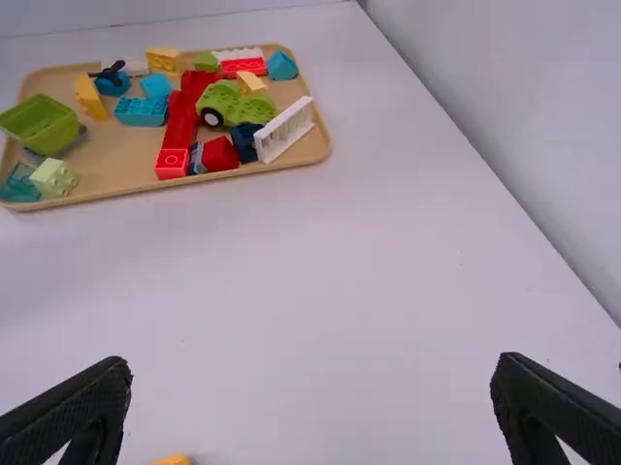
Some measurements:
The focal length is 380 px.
What is the distance that the fingertips are from the tan tray located at [113, 164]? Roughly is fine.
The gap between the jaw tips and the tan tray located at [113, 164] is about 17 inches.
